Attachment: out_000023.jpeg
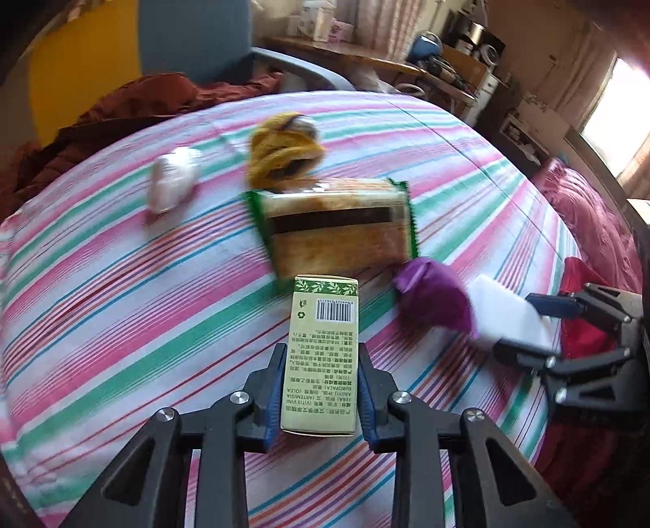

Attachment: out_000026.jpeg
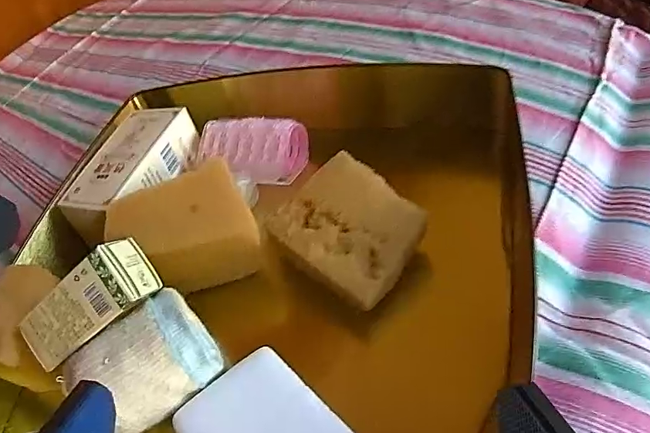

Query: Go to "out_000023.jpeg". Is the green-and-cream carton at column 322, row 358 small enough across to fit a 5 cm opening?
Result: yes
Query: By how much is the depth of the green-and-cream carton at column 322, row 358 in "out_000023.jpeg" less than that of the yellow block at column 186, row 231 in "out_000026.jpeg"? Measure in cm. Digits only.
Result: 13.6
